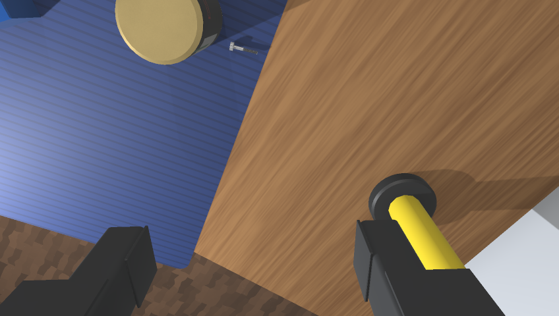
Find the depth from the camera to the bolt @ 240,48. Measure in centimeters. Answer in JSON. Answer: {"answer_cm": 38.6}
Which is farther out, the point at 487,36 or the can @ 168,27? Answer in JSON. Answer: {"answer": "point at 487,36"}
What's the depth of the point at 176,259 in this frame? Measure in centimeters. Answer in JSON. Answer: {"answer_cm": 52.6}
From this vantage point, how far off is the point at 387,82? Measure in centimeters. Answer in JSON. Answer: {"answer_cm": 40.8}
